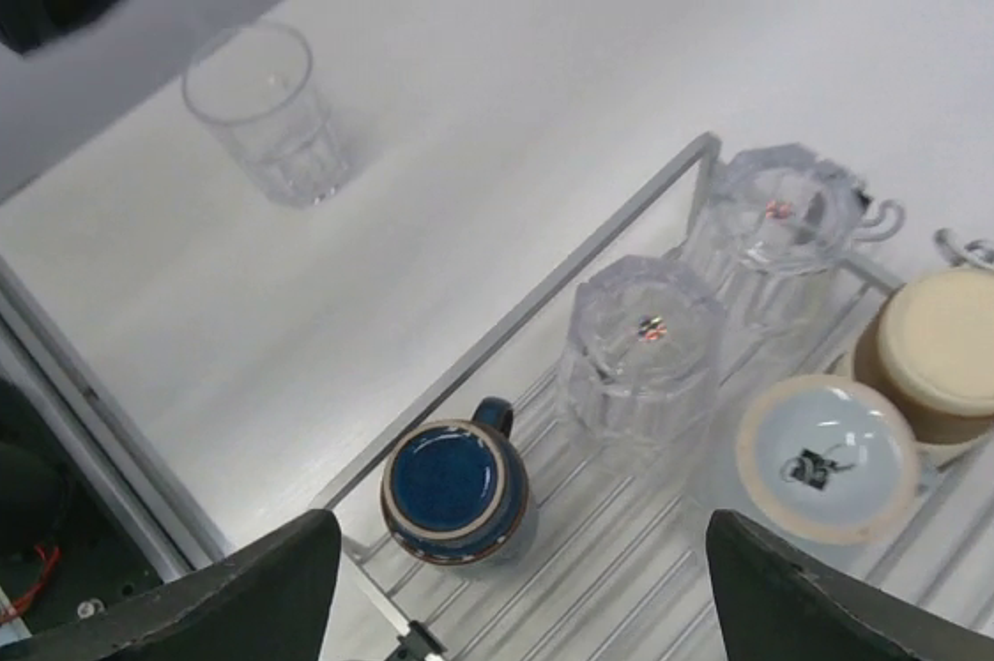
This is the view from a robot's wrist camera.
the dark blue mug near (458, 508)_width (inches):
2.4
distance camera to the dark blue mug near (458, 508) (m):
0.277
